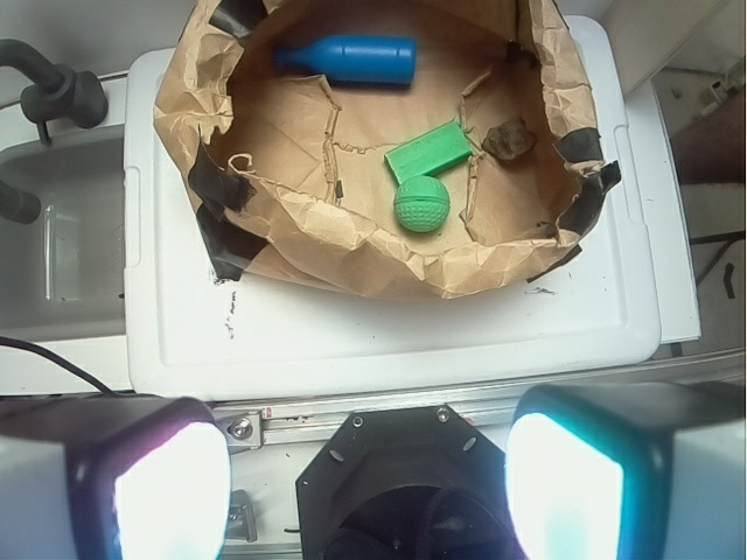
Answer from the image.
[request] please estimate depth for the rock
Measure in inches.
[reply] Approximately 11.0 inches.
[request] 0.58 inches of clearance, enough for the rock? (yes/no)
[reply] No
